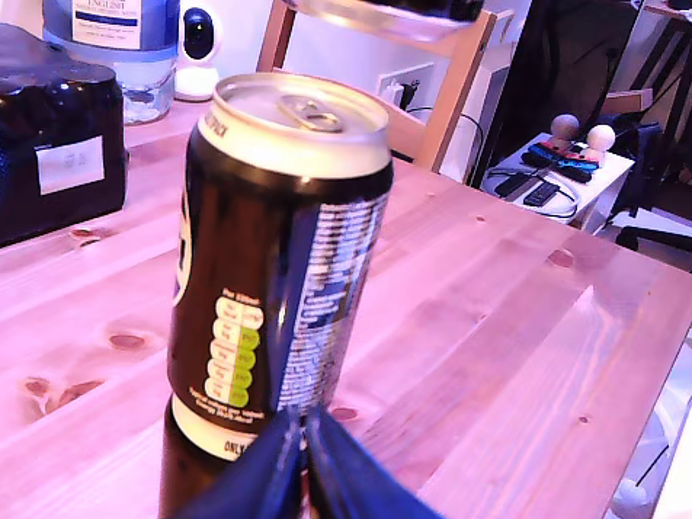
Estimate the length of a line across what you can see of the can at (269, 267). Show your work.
Physical span ≈ 6.0 cm
Endpoints: (178, 259), (365, 277)
Span in the image = √((365 - 178)² + (277 - 259)²) = 188 px
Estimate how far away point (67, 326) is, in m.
0.452
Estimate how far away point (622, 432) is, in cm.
44.7
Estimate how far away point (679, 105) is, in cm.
262.1
